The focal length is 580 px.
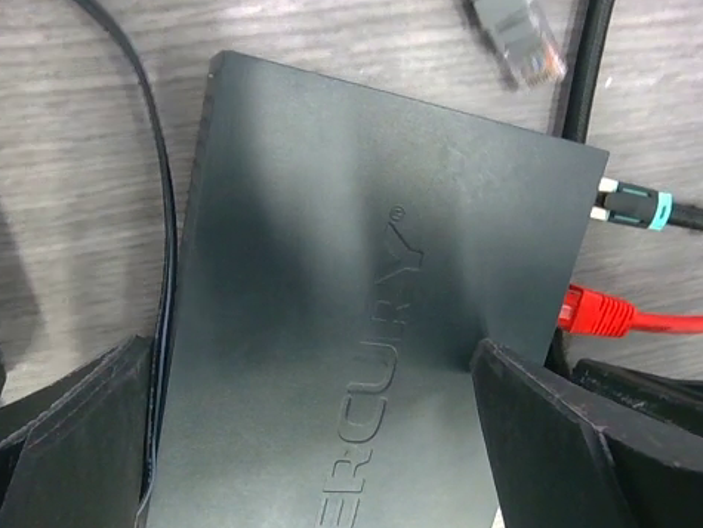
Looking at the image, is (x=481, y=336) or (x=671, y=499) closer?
(x=671, y=499)

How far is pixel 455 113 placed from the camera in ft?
0.440

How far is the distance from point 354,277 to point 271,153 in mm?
34

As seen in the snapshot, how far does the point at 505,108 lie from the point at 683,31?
61 mm

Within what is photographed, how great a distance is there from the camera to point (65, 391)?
10.1cm

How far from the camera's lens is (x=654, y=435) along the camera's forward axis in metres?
0.084

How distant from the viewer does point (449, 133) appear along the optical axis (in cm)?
13.5

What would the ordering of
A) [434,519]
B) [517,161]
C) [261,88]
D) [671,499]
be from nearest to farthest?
[671,499]
[261,88]
[517,161]
[434,519]

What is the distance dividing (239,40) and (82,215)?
57mm

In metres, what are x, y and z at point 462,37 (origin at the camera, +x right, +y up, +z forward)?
(0.029, 0.060, 0.156)

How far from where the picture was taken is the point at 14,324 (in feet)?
0.461

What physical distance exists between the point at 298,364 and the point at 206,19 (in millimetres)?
84

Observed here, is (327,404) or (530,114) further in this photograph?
(530,114)

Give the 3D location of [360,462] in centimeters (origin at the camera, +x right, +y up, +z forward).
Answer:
(0.2, -5.2, 15.1)

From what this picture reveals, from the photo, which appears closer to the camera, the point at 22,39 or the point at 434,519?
the point at 22,39

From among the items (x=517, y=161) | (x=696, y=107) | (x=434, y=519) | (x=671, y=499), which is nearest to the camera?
(x=671, y=499)

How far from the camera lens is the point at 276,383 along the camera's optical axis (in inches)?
5.43

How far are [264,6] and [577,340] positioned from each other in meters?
0.140

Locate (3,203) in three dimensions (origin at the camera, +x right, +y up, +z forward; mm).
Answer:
(-82, 14, 133)

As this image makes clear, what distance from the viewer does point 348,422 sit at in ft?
0.481

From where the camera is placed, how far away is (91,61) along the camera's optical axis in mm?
132

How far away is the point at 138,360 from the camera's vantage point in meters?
0.123

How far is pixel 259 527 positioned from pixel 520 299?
0.294 ft
